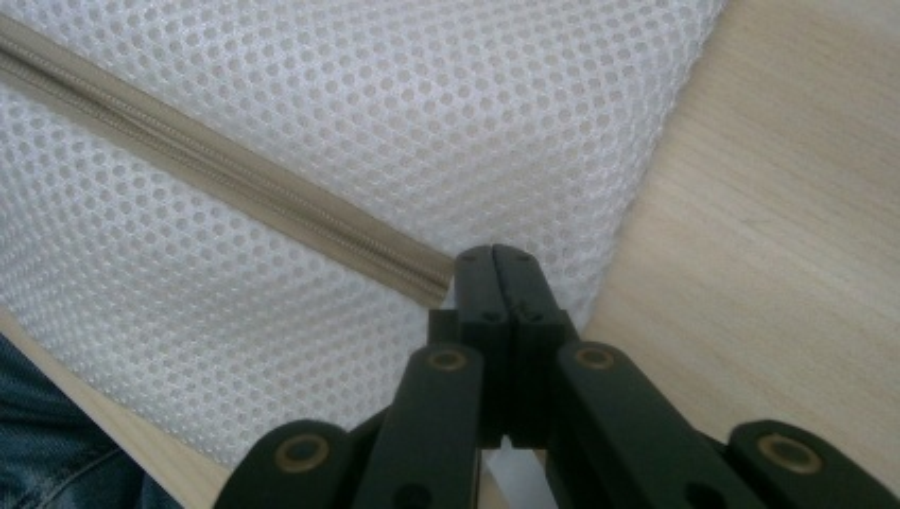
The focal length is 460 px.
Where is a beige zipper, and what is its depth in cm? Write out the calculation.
Pixel: (52, 73)
Edges: (204, 189), (230, 140)
Span in pixels = sqrt((230 - 204)^2 + (189 - 140)^2) = 55 px
Physical span ≈ 1.3 cm
Distance = focal length * physical span / span in pixels = 460 * 1.3 / 55 = 10.9 cm
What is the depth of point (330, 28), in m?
0.12
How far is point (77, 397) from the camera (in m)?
0.14
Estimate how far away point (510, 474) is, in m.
0.09
